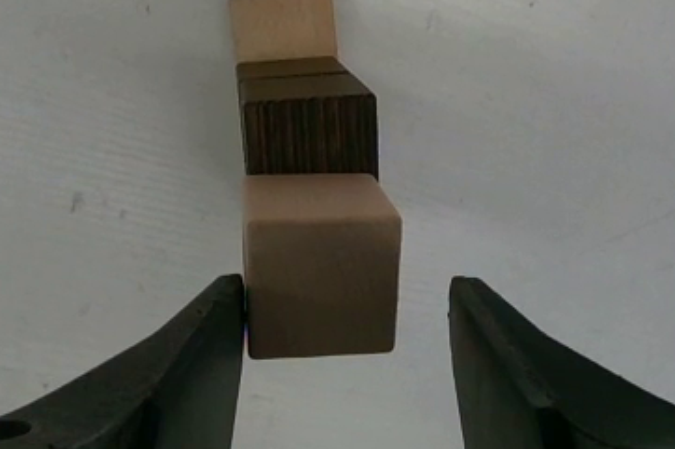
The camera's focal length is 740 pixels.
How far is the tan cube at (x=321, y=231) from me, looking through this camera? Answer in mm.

137 mm

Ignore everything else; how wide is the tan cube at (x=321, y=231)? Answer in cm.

2.9 cm

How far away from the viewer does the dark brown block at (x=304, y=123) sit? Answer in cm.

16.1 cm

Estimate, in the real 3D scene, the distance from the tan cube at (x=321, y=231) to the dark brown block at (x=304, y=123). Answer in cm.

3.4 cm

